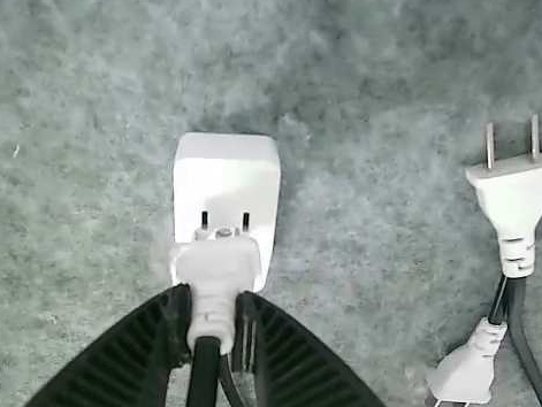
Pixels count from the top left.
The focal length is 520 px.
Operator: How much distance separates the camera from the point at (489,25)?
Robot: 14.4 cm.
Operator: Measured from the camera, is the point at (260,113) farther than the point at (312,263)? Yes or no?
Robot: No.
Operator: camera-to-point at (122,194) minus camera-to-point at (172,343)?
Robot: 5.4 cm.
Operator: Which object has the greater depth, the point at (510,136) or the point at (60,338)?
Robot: The point at (60,338).
